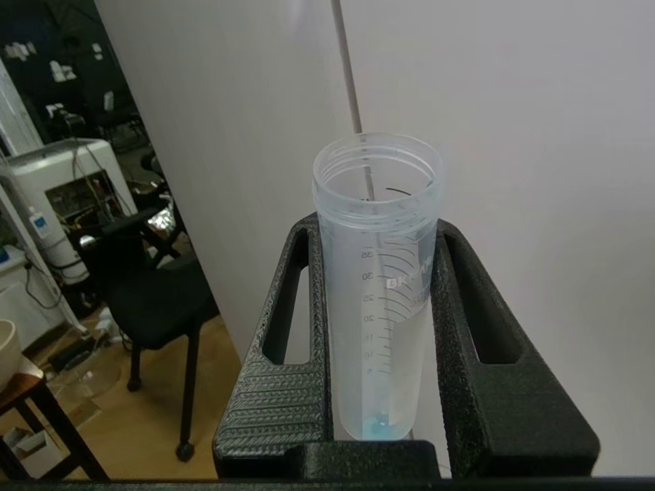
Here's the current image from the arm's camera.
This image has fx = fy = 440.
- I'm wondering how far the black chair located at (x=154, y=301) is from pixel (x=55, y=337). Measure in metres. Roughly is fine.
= 1.2
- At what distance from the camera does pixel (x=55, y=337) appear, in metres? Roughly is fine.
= 2.4
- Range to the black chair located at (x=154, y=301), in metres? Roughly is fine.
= 1.6
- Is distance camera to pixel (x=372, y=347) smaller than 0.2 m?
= yep
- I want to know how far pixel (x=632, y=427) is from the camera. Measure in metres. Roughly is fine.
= 0.3
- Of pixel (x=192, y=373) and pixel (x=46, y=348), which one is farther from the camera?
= pixel (x=46, y=348)
